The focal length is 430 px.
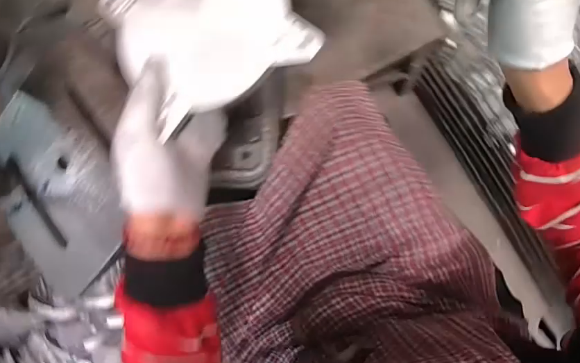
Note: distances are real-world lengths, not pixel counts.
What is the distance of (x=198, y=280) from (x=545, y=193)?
28.6cm

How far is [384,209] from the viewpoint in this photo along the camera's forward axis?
0.522 metres

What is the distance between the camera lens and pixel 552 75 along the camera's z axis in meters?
0.227

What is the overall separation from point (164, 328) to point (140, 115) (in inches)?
6.67

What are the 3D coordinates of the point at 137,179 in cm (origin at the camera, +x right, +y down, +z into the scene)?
(-11.1, 0.3, 30.1)

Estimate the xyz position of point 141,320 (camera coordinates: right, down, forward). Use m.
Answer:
(-0.120, 0.118, 0.323)

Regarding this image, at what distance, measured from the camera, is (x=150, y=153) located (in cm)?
30.0

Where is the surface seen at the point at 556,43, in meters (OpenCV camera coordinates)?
(0.151, -0.071, 0.198)

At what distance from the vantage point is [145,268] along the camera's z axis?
1.036 feet

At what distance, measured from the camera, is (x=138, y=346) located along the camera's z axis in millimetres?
329

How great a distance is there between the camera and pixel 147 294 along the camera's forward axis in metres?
0.317

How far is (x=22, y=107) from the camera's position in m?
0.482

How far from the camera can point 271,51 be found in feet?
1.004

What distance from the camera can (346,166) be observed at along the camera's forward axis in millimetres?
545
